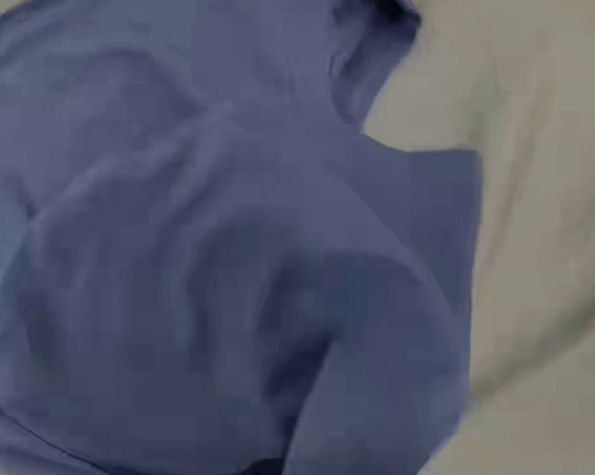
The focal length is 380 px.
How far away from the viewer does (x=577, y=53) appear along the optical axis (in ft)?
0.795

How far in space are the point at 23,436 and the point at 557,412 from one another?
8.92 inches

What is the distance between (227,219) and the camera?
0.150m

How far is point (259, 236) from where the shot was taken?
0.479ft

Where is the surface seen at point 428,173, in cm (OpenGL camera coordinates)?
(5.9, 3.1, -16.7)

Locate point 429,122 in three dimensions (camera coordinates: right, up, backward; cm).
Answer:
(6.7, 6.2, -18.5)

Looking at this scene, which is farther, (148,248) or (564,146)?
(564,146)

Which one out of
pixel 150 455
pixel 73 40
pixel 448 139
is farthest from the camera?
pixel 73 40

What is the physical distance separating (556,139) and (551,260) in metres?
0.087

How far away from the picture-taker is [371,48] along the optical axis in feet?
0.703

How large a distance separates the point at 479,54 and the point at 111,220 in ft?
0.799

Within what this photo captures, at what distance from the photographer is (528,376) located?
0.406 feet

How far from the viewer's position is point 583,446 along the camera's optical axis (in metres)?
0.107

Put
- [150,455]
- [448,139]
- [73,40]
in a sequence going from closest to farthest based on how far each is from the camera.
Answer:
[150,455] < [448,139] < [73,40]

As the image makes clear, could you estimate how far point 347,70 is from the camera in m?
0.203

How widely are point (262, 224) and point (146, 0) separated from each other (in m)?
0.194

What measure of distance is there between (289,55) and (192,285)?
0.137 metres

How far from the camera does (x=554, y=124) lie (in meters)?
0.189

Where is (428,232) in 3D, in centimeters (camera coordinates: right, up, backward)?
(5.4, 0.3, -15.1)

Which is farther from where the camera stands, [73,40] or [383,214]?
[73,40]

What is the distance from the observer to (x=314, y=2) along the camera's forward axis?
0.718 feet

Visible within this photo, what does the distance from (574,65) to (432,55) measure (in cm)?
13.3

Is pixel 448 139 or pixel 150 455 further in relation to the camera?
pixel 448 139
